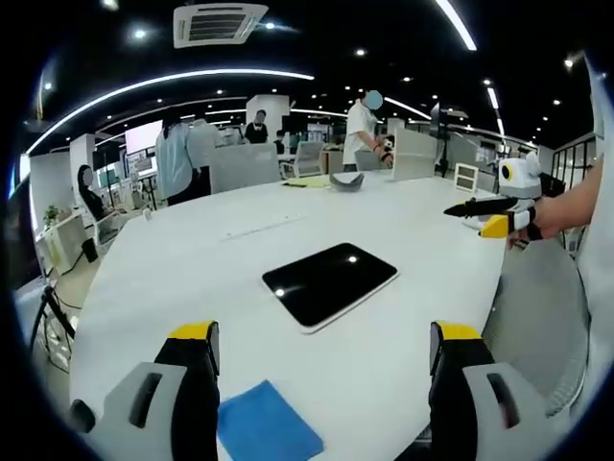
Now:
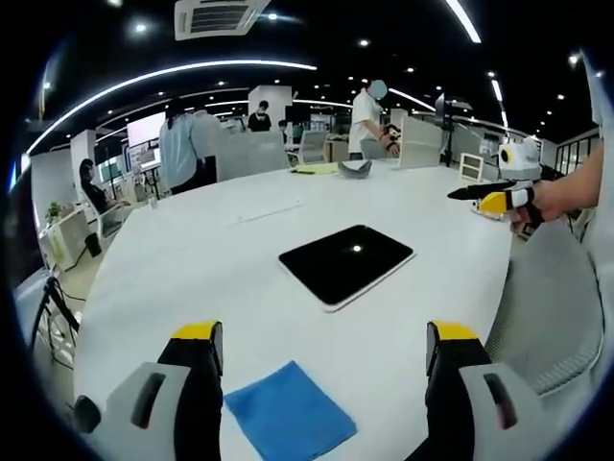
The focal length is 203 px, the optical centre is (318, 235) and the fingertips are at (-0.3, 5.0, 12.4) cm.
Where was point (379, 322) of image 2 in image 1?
[356, 344]
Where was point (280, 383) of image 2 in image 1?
[255, 400]
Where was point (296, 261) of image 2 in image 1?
[280, 281]
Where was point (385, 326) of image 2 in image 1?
[362, 347]
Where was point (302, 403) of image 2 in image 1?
[275, 421]
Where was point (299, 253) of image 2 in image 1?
[283, 272]
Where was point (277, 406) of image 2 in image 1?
[251, 420]
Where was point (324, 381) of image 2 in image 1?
[296, 401]
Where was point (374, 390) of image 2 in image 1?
[346, 410]
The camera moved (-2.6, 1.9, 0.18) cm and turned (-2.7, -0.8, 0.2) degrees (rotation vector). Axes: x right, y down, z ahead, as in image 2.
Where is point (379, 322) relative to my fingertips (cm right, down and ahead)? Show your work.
Same point in image 1: (356, 344)
Lens distortion: significant, but it mostly cancels in the depth
With the camera's turn undone = (356, 344) rotated by (2.7, 0.8, -0.2) degrees = (358, 332)
Parallax in x = 358 - 379 = -21 px
Pixels from centre = 358 - 318 = 40 px
Depth = (focal length * move right - pixels from centre * move ahead) / parallax = (203 * (-2.6) - 40 * 0.18) / (-21) = (-527.8 - 7.2) / (-21) = -535 / (-21) = 25.5 cm
Right of the camera ≈ 8.5 cm
Down from the camera ≈ 12.1 cm
From the fingertips = (right, down, depth) - fingertips = (8.5, 12.1, 25.5) - (-0.3, 5.0, 12.4) = (8.8, 7.1, 13.1) cm
Between the fingers? no
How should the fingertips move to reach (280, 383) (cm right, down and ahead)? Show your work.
Same point in image 1: (255, 400)
Lens distortion: too large to triangulate
Depth by eye ≈ 16.1 cm
Right of the camera ≈ -3.8 cm
Down from the camera ≈ 14.9 cm
From the fingertips = (right, down, depth) - fingertips = (-3.8, 14.9, 16.1) - (-0.3, 5.0, 12.4) = (-3.5, 9.9, 3.7) cm
Between the fingers? no
